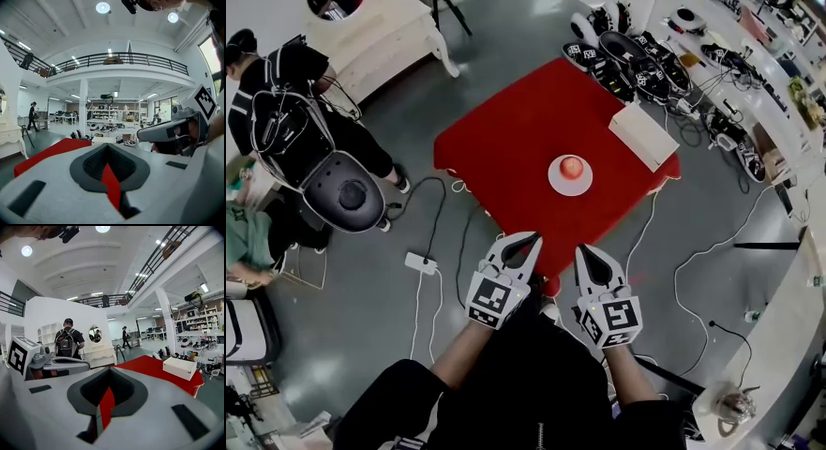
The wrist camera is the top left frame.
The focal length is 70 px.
Prompt: I'm trying to tell which is farther from the camera, the spot at <55, 57> or the red table @ <55, 150>.
Response: The spot at <55, 57>.

Prompt: What is the depth value of the spot at <149, 144> (m)?
Response: 2.19 m.

Prompt: Between the spot at <109, 128> and the spot at <97, 84>, what's closest to the camera?
Response: The spot at <109, 128>.

Prompt: In the actual world, the spot at <88, 104> is how far from the red table @ <55, 150> (m)?
Response: 6.29 m.

